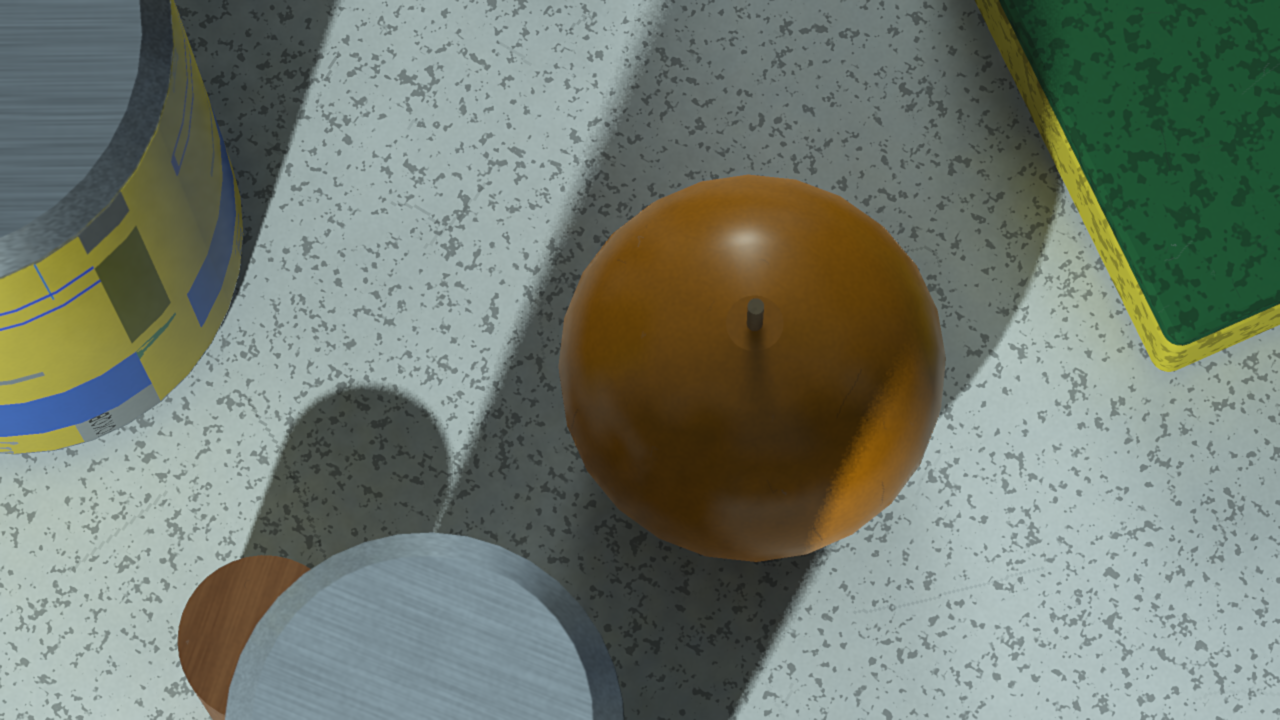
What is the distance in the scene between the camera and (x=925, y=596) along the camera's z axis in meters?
0.704

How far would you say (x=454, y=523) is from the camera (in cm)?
70.8

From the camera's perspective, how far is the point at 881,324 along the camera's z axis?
662mm

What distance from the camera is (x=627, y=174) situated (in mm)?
722

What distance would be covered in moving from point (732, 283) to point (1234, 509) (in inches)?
4.06

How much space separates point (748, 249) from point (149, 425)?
0.114m

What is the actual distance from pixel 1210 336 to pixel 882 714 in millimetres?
81

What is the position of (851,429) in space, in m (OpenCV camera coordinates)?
(0.033, 0.011, 0.660)

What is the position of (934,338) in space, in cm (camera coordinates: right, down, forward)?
(4.6, -0.3, 67.3)

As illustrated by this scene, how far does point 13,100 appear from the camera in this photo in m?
0.611

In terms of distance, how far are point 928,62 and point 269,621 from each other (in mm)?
203

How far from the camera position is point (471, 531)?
2.320 feet

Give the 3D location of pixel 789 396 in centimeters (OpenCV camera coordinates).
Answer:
(2.3, 0.6, 65.6)

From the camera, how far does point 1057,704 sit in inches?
27.53

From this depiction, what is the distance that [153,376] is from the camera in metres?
0.694

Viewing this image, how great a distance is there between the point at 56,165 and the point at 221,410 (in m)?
0.111

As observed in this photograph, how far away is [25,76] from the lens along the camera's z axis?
2.007ft

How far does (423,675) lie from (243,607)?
0.109 m
